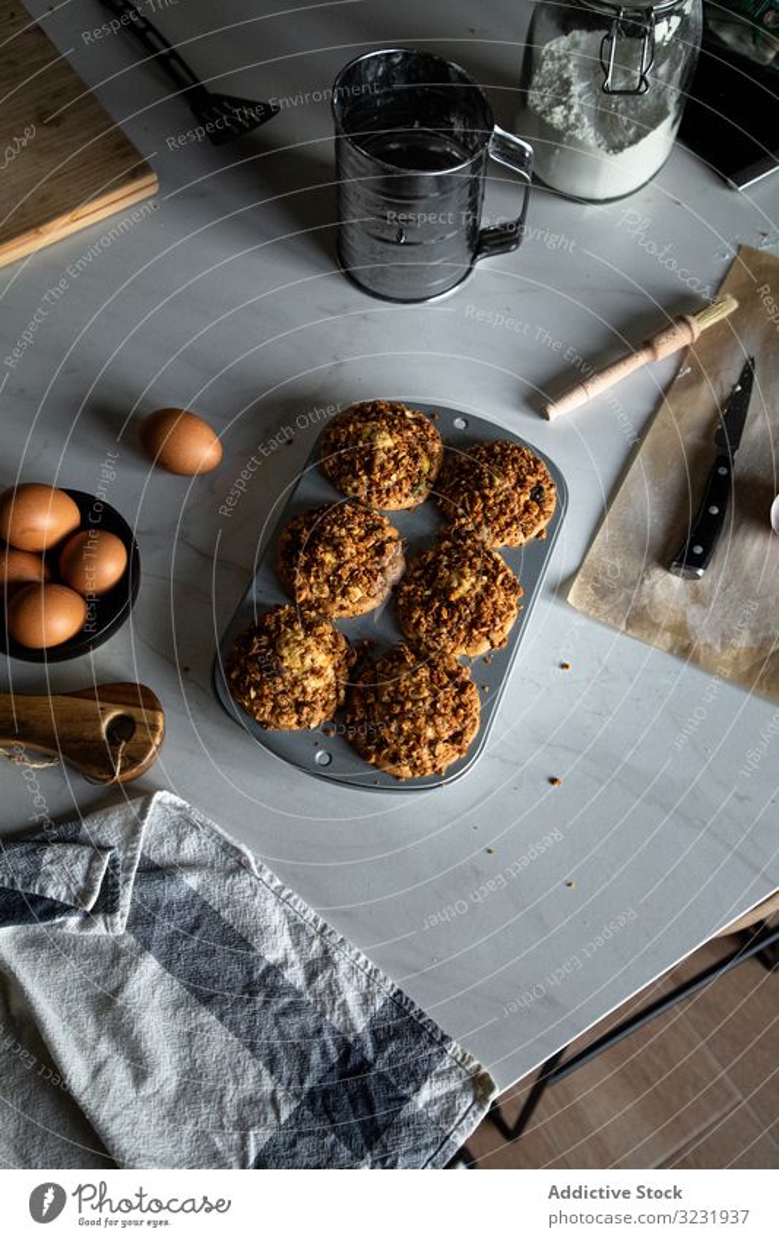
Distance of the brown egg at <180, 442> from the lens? 113.7 centimetres
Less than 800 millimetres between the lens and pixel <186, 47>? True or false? False
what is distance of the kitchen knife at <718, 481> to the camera 117.4 centimetres
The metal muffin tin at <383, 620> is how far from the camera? 111.8 centimetres
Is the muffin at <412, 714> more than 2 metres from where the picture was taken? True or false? False
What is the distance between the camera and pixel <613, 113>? 121.9 centimetres
